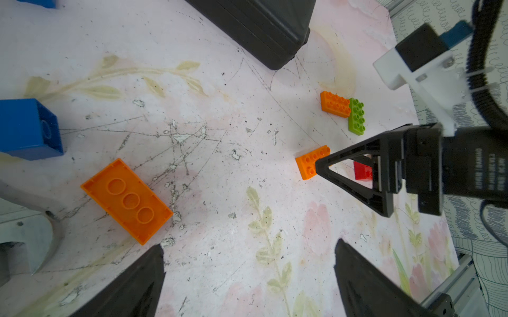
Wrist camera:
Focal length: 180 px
The lateral shift required before the jaws line up with the upside-down orange brick @ <126, 200> is 101 mm to the left.
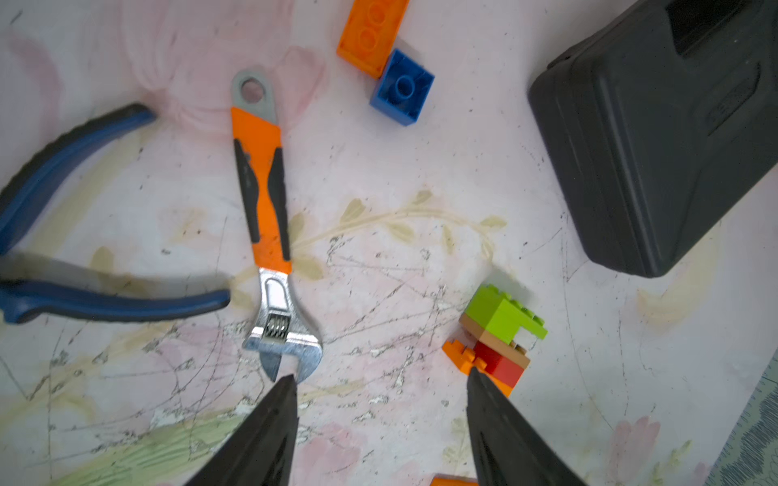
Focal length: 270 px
The lateral shift required before the jaws line up with the orange-handled adjustable wrench @ <269, 236> is 74 mm to the left.
